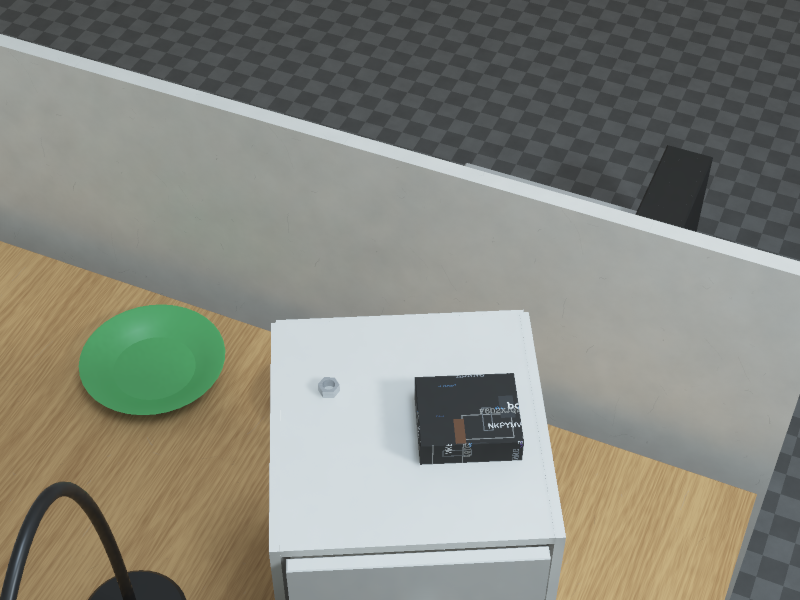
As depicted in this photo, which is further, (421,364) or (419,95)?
(419,95)

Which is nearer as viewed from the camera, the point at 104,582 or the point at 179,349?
the point at 104,582

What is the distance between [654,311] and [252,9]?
2.579m

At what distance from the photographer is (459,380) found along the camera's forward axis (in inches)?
44.30

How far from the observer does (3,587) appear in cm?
107.7

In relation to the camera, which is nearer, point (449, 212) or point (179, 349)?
point (449, 212)

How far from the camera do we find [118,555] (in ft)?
4.395

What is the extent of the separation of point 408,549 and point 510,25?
2.910m

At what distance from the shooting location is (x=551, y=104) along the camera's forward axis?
139.50 inches

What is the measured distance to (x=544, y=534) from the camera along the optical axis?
41.45 inches

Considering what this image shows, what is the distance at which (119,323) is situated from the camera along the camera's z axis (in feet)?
5.652

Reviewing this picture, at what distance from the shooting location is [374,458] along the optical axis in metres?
1.102

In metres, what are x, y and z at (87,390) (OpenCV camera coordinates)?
(-0.379, 0.110, 1.642)

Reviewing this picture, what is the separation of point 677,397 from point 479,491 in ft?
1.839

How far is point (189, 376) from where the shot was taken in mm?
1682

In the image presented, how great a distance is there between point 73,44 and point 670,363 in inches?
102.66

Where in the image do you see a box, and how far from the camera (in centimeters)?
[468, 419], 109.7 centimeters

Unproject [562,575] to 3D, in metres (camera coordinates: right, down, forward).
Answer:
(0.179, 0.304, 1.493)
